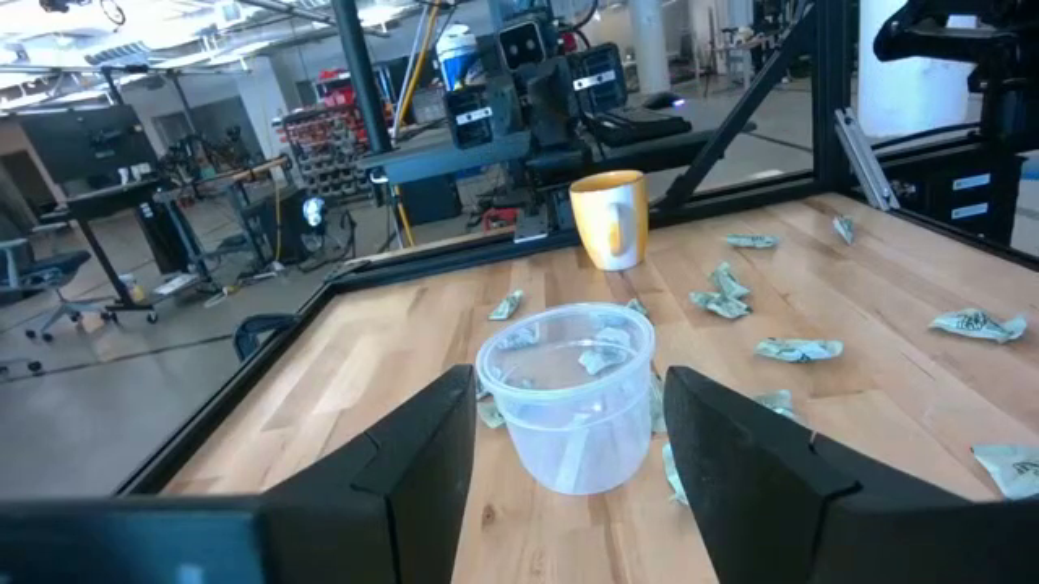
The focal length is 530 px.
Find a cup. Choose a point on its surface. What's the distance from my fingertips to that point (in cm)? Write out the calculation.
Where the fingertips would meet: pixel (572, 389), depth ≈ 11.0 cm
Cup: pixel (607, 195), depth ≈ 46.9 cm
Ahead = object depth - fingertip depth = 46.9 - 11.0 = 35.9 cm
Right of the fingertips ≈ 6.5 cm
Down from the fingertips ≈ -11.0 cm
Straight-line distance = sqrt(ahead^2 + right^2 + down^2) = sqrt(35.9^2 + 6.5^2 + (-11.0)^2) = 38.1 cm
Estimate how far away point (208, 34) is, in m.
3.148
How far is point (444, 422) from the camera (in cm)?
7.9
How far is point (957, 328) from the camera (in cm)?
30.6
